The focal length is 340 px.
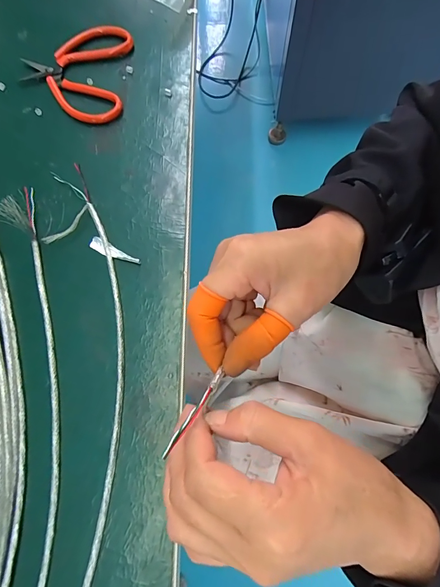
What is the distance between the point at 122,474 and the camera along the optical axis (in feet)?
0.786

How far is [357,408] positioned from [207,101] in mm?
1215

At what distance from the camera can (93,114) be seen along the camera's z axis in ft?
1.037

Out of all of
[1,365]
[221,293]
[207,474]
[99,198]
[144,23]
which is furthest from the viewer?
[144,23]

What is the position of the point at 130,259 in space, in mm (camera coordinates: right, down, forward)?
(-73, -28, 281)

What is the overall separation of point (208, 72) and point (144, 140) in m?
1.212

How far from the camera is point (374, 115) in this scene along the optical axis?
1086mm

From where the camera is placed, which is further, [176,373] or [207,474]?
[176,373]

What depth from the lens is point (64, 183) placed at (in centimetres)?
30.1

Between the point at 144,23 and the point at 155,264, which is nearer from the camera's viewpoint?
the point at 155,264

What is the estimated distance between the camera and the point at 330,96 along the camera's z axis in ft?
3.355

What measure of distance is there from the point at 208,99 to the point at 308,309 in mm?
1276

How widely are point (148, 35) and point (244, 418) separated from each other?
14.90 inches

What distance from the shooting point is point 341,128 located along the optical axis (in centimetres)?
112.5

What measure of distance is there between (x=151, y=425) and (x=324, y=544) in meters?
0.138

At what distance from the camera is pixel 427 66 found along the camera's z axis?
36.36 inches

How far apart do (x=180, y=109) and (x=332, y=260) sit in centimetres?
21.7

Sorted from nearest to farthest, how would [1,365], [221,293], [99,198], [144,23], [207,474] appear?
[207,474] < [221,293] < [1,365] < [99,198] < [144,23]

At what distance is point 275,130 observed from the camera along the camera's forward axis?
1.171 metres

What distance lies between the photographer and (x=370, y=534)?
0.160 metres

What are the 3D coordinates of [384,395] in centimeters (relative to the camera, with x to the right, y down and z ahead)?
(16.7, 10.3, 34.8)

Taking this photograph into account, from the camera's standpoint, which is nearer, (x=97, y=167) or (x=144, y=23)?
(x=97, y=167)

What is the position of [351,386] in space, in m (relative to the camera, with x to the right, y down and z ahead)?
(0.143, 0.101, 0.375)
